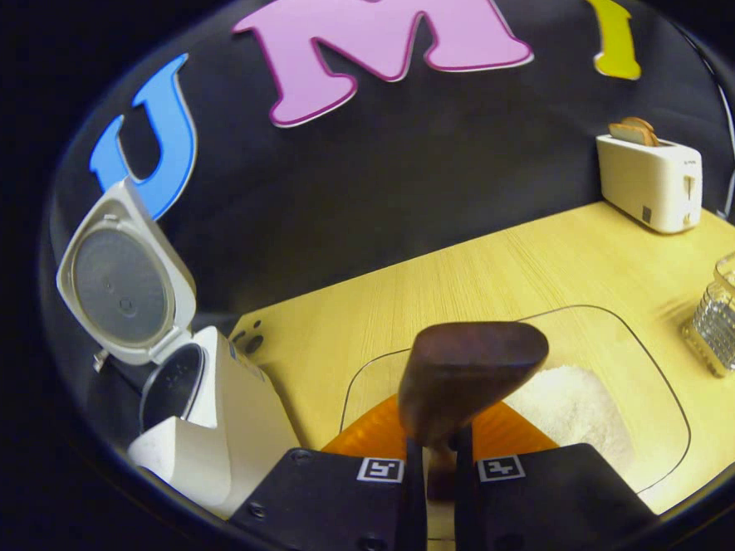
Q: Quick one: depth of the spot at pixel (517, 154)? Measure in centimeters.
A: 33.3 centimetres
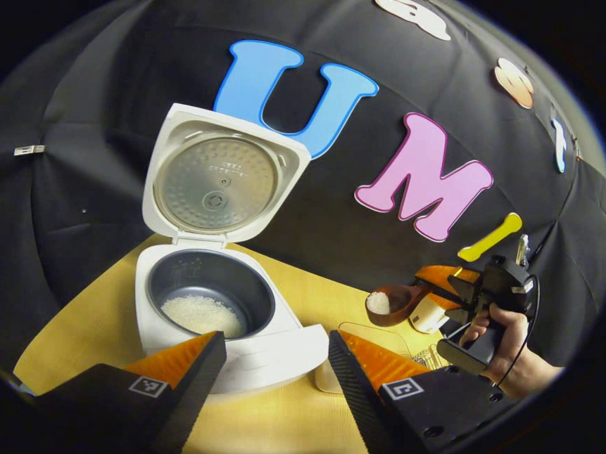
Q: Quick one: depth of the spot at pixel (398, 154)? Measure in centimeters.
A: 47.6 centimetres
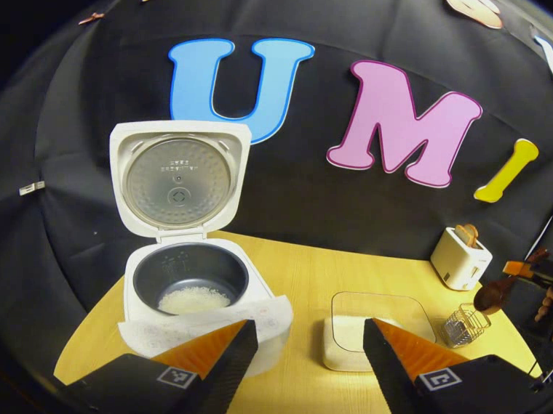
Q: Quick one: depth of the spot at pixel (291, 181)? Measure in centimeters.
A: 58.2 centimetres
